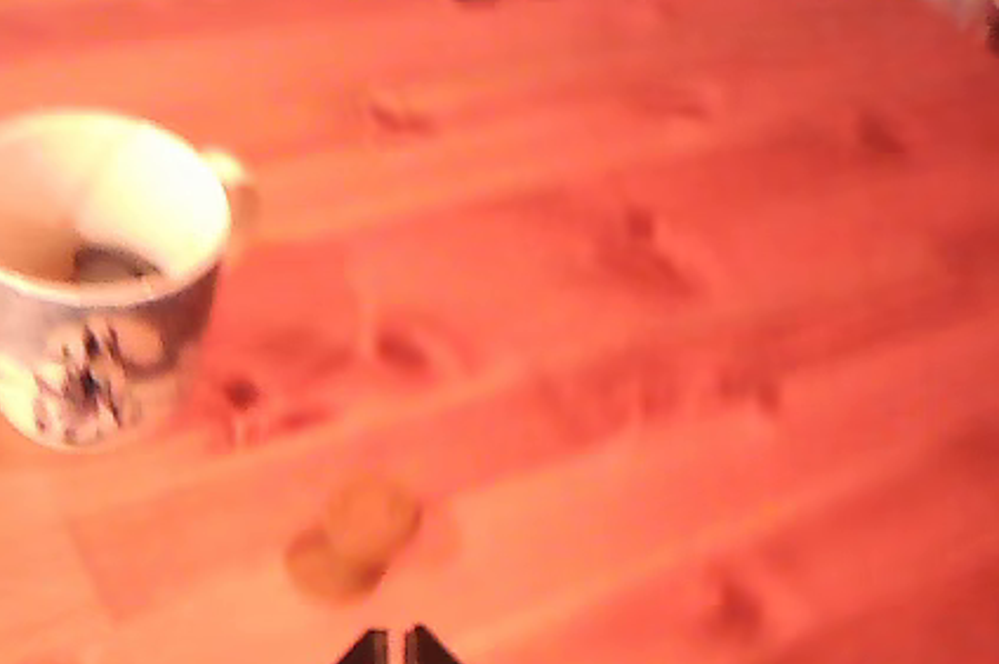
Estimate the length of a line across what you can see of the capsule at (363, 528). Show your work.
Real span ≈ 4.8 cm
Edge pixels: (307, 591), (402, 486)
Span in the image = √((402 − 307)² + (591 − 486)²) = 142 px
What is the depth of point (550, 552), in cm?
36.5
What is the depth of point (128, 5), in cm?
52.3
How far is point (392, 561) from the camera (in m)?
0.352
